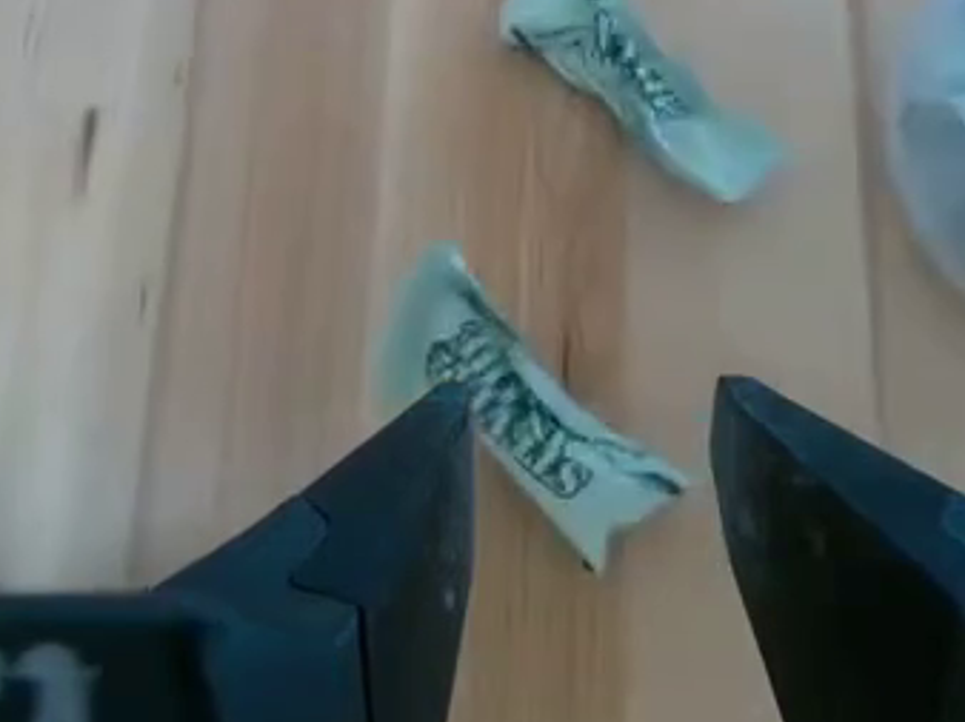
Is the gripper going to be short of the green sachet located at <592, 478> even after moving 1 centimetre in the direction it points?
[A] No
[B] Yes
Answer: B
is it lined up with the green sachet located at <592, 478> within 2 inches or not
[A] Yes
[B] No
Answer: A
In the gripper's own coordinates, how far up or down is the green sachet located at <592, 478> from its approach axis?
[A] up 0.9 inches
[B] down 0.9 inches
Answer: B
